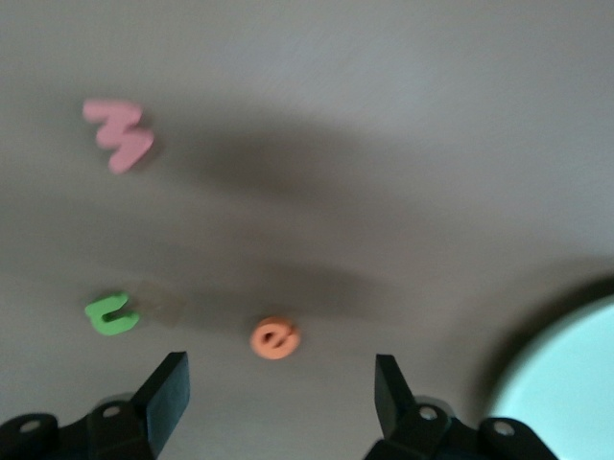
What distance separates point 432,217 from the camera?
0.208 m

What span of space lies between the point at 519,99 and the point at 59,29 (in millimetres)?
232

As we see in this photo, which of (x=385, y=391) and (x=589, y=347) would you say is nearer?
(x=385, y=391)

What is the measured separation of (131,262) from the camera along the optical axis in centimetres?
21.7

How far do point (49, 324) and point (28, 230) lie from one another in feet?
0.202

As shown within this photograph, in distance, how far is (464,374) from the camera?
237 mm

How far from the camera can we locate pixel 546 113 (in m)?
0.190

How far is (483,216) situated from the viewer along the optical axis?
20.7cm

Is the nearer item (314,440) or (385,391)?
(385,391)

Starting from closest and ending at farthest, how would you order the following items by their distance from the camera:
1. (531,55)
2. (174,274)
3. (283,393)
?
(531,55) → (174,274) → (283,393)

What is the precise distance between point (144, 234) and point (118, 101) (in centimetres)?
7.3

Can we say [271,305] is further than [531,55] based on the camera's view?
Yes

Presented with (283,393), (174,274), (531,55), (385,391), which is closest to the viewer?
(385,391)

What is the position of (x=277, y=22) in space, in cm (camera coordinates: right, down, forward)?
(-1.5, -10.1, 17.9)

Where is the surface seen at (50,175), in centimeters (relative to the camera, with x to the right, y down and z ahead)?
(-14.2, -3.1, 20.2)

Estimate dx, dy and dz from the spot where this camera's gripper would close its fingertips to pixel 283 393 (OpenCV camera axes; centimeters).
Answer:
(-0.6, 4.7, 8.0)

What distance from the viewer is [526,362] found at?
0.687 feet

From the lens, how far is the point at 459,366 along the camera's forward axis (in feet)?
0.773

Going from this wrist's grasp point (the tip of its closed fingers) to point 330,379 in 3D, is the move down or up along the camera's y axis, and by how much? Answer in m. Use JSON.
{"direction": "down", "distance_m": 0.036}

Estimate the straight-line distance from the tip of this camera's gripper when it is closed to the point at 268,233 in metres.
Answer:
0.077

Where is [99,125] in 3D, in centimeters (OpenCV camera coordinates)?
(-11.1, -5.6, 19.4)

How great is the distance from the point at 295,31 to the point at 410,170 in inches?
3.59

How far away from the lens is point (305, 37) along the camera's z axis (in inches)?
7.11

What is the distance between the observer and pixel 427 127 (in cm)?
19.3

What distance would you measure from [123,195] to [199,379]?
127mm

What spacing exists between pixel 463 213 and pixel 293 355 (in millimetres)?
134

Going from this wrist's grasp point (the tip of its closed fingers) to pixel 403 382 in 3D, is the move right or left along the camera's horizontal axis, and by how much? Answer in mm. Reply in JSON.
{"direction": "right", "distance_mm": 43}
